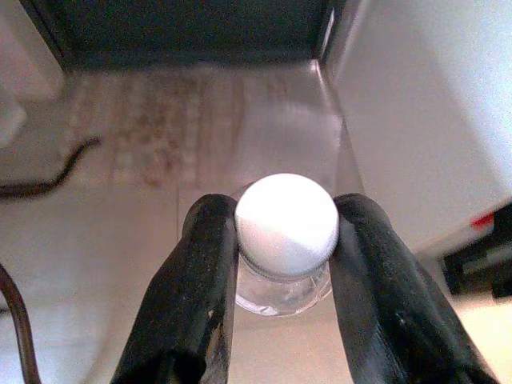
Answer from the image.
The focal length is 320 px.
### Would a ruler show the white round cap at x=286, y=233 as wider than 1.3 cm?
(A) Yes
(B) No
(A)

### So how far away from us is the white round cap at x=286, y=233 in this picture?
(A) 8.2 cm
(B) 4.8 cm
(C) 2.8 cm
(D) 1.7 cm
(A)

